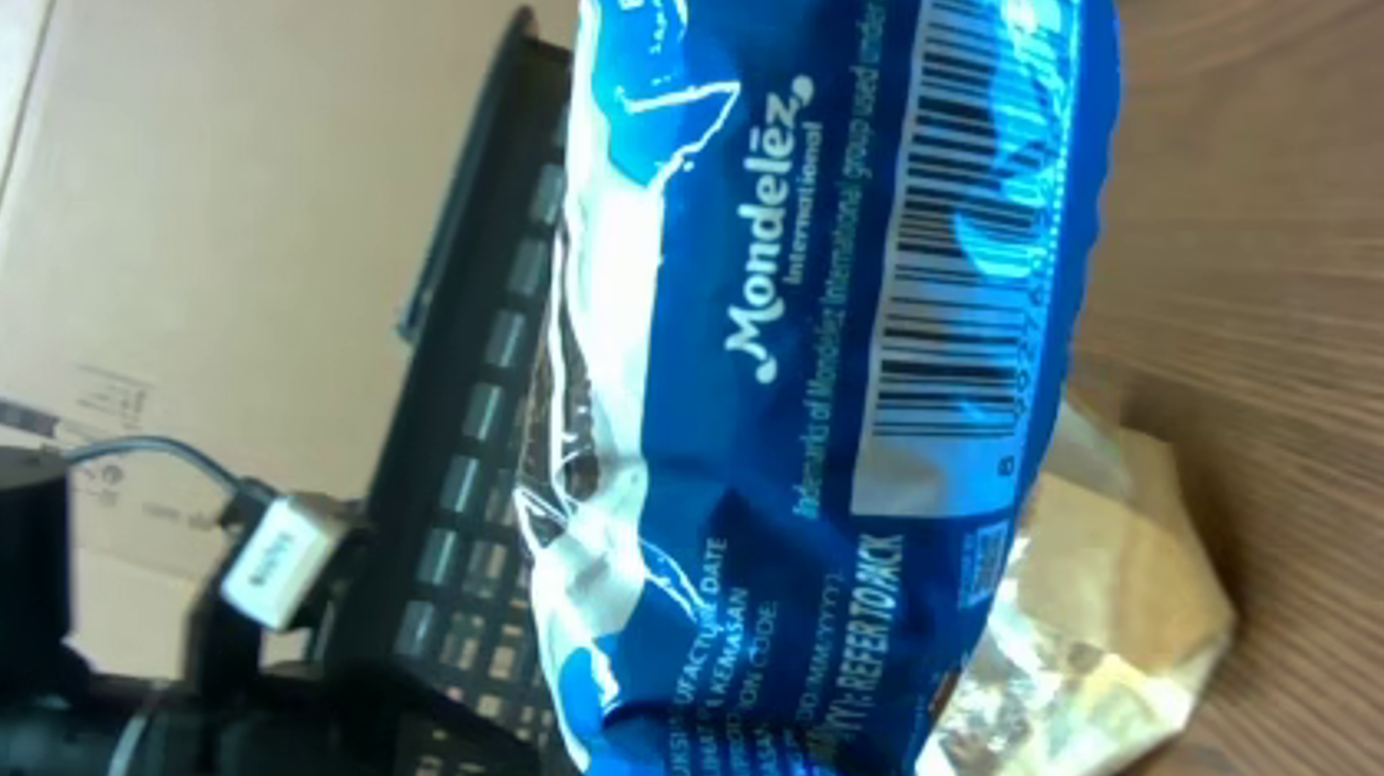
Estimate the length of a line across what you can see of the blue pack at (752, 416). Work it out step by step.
Real size ~ 3.7 cm
Endpoints: (556, 397), (1049, 446)
Size in the image = sqrt((1049 - 556)**2 + (446 - 397)**2) = 495 px
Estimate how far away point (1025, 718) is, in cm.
32.7
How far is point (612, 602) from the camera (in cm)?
7.7
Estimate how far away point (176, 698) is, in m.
0.336
